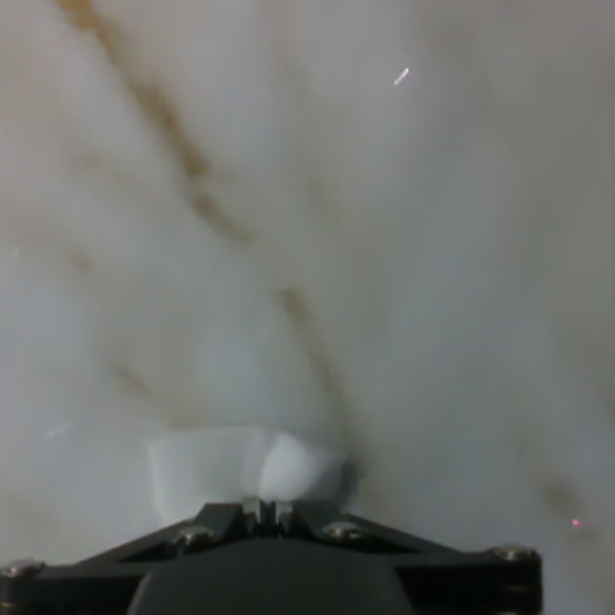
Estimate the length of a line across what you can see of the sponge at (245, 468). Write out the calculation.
True size: about 6.9 cm
Edge pixels: (148, 480), (343, 457)
Size in pixels = sqrt((343 - 148)^2 + (480 - 457)^2) = 196 px
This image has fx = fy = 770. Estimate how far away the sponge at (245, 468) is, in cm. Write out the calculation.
Distance from the camera = focal length * true size / size in pixels = 770 * 6.9 / 196 = 27.1 cm
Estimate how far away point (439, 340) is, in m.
0.266
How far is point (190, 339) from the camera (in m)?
0.272
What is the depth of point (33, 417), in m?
0.274
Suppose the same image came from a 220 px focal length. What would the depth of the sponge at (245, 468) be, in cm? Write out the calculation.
Distance from the camera = focal length * true size / size in pixels = 220 * 6.9 / 196 = 7.7 cm
